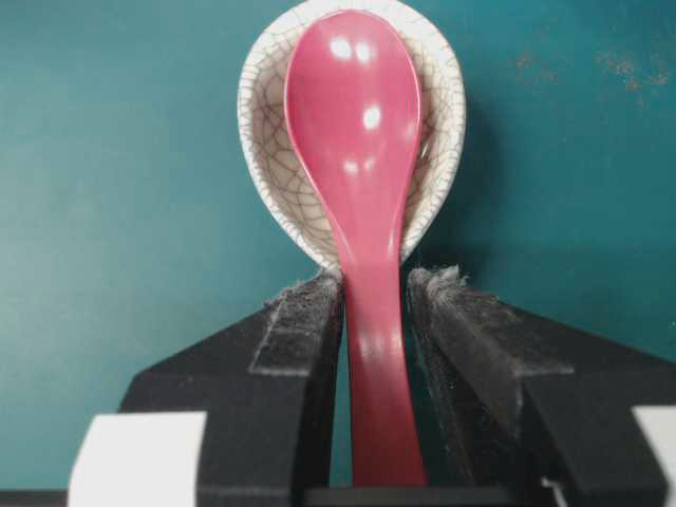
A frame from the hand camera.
(1) Taking the spot at pixel (377, 432) as the closer one, how much farther is the spoon seen at (359, 168)? (Unit: m)
Solution: 0.029
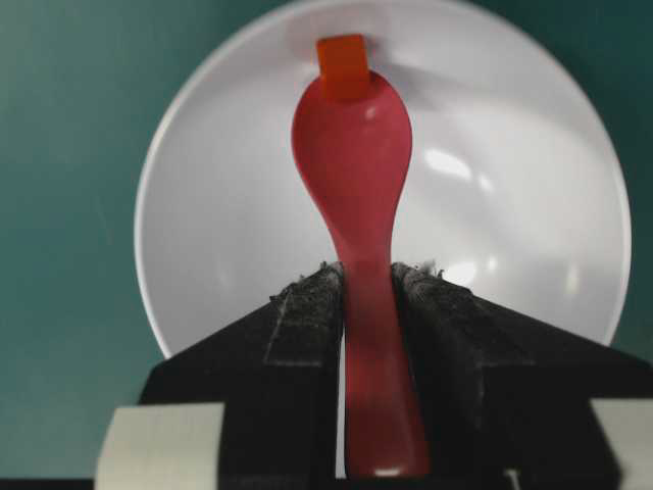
(2) Taking the spot at pixel (195, 107) as the closer one, how much farther is the spot at pixel (78, 108)? (Unit: m)
Solution: 0.065
